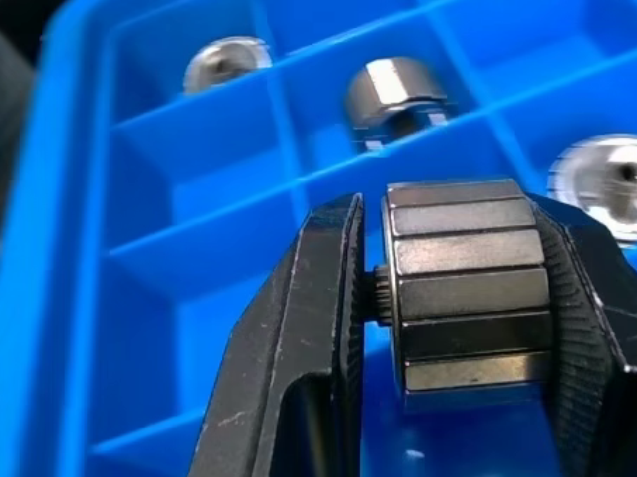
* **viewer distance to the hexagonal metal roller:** 79 mm.
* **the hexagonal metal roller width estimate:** 25 mm.
